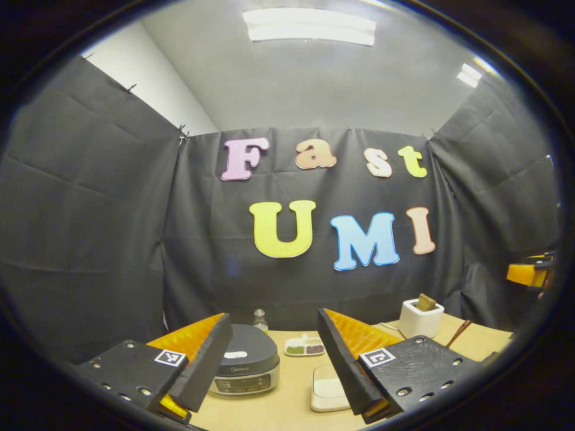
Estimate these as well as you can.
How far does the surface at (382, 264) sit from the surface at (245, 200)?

Just about 87.0 centimeters.

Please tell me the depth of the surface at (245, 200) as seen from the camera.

That's 106.5 centimeters.

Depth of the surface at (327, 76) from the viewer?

Its depth is about 167.9 centimeters.

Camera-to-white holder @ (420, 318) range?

I'd estimate 46.8 centimeters.

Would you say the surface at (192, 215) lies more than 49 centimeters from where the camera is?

Yes.

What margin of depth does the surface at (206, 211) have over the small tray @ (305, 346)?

Depth difference is 43.4 centimeters.

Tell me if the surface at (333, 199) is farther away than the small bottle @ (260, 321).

Yes.

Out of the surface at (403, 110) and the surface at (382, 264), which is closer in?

The surface at (382, 264) is closer.

